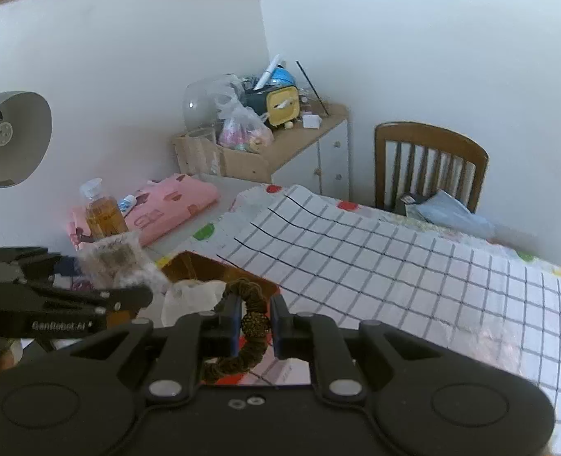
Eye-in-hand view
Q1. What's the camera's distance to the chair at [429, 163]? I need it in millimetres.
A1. 1048 millimetres, roughly.

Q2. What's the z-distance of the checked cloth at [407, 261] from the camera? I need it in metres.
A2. I'd say 0.477 metres.

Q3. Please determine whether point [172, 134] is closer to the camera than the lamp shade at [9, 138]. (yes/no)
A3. No

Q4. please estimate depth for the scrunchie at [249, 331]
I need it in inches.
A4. The camera is 4.9 inches from the scrunchie at [249, 331].

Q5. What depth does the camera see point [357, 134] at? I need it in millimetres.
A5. 1202 millimetres or so.

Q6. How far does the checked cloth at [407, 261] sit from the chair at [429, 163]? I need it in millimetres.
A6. Approximately 737 millimetres.

